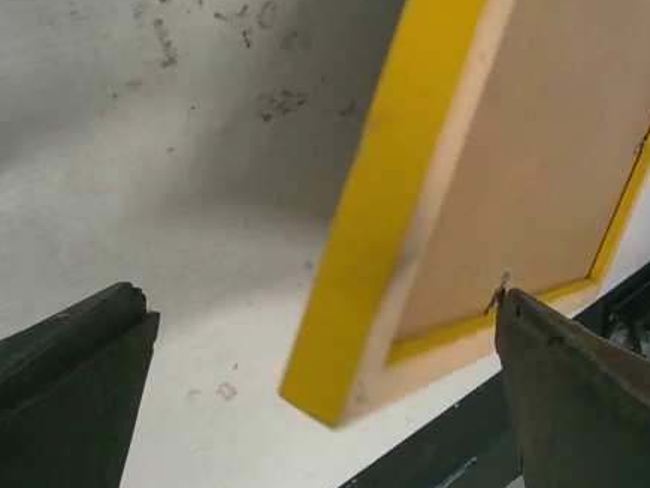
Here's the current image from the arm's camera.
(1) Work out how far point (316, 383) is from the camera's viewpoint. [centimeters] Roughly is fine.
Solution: 16 centimeters.
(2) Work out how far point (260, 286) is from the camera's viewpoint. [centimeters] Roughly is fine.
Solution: 27 centimeters.
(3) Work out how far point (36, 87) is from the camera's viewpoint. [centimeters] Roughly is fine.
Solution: 18 centimeters.
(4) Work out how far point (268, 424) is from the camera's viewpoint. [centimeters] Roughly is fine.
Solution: 31 centimeters.
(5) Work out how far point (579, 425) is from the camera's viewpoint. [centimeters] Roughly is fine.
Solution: 10 centimeters.
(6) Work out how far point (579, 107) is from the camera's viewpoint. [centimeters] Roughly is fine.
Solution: 26 centimeters.
